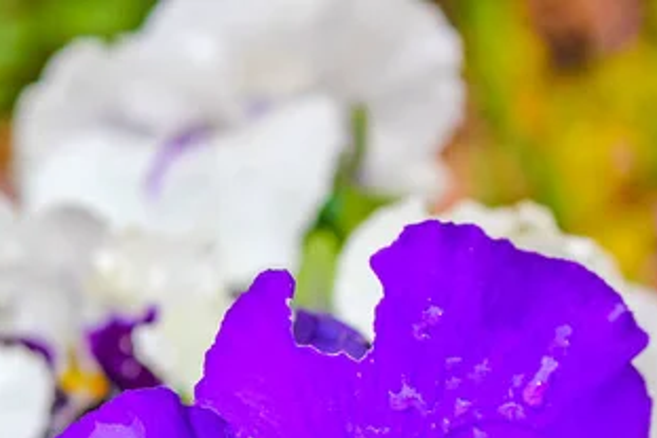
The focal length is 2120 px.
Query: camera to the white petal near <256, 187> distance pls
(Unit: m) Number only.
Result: 0.303
